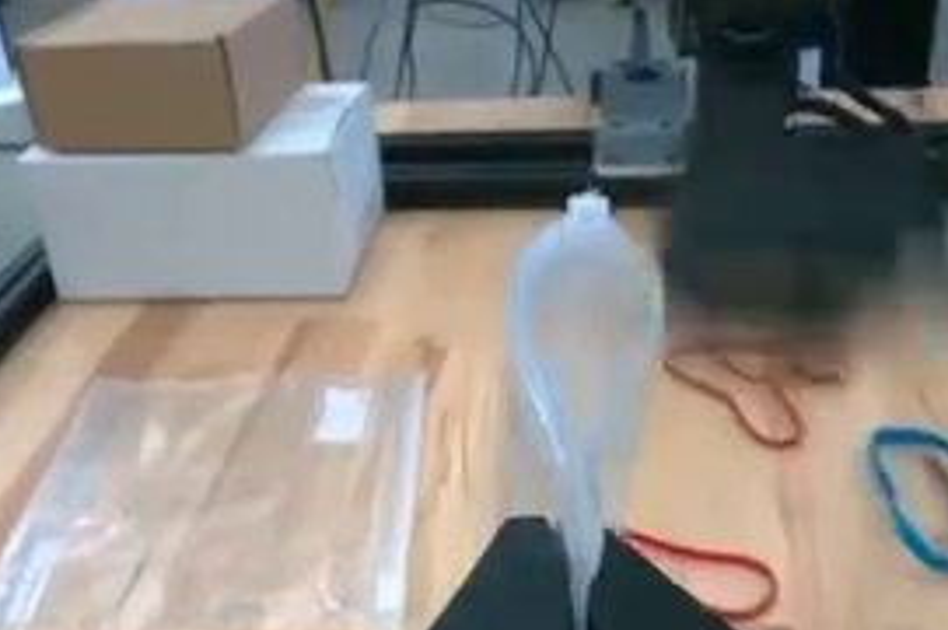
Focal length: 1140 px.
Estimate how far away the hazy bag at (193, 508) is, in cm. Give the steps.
Actual size ≈ 15.4 cm
Opposite edges: (24, 511), (409, 506)
Apparent size = √((409 - 24)² + (511 - 506)²) = 385 px
Distance = focal length × actual size / apparent size = 1140 × 15.4 / 385 = 45.6 cm
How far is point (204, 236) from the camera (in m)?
0.564
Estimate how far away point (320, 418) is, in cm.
48.8
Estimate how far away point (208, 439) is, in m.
0.483
